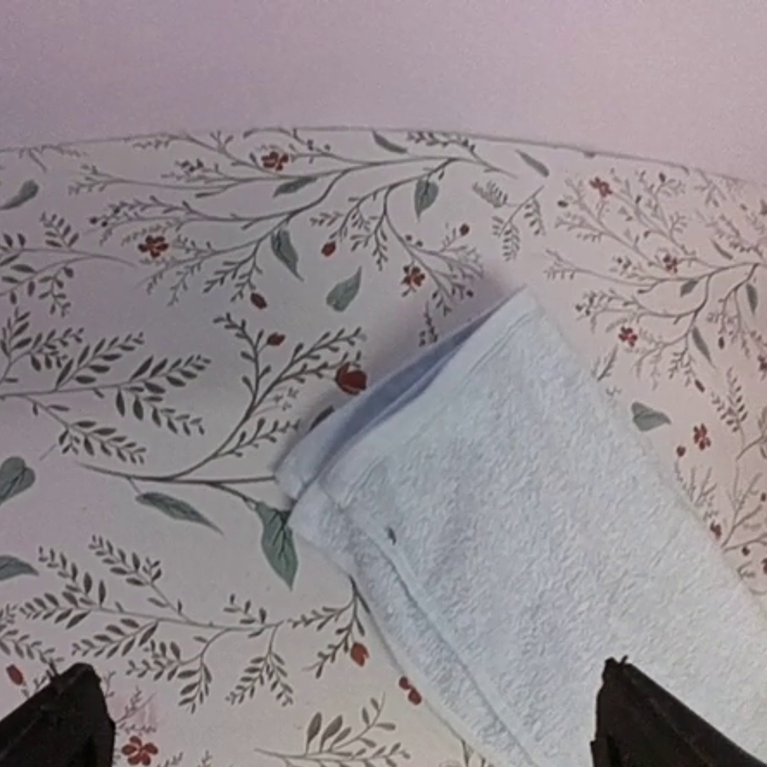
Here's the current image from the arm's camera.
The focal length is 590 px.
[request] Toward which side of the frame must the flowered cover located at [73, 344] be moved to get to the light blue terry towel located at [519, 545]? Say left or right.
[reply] Right
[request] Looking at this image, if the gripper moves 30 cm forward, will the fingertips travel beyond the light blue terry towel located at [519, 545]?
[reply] Yes
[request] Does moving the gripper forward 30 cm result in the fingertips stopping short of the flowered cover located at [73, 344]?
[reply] No
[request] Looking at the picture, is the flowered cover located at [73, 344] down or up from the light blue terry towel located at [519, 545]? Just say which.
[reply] Up
